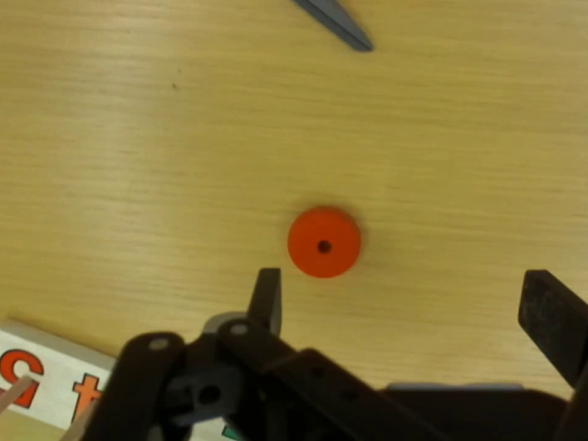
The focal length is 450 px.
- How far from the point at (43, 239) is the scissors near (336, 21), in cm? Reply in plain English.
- From the scissors near (336, 21) to the point at (43, 239) it is 19.1 centimetres.
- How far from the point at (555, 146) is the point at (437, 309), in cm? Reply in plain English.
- From the point at (437, 309) to the point at (555, 146) it is 10.0 centimetres.
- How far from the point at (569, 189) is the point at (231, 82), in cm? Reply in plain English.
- From the point at (231, 82) to the point at (569, 189) it is 17.0 centimetres.
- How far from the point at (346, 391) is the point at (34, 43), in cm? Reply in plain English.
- From the point at (34, 43) to the point at (346, 391) it is 22.1 centimetres.
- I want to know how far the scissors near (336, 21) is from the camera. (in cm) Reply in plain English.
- From the lens, the scissors near (336, 21) is about 19.4 centimetres away.
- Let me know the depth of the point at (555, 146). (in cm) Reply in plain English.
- The camera sees the point at (555, 146) at a depth of 20.5 centimetres.
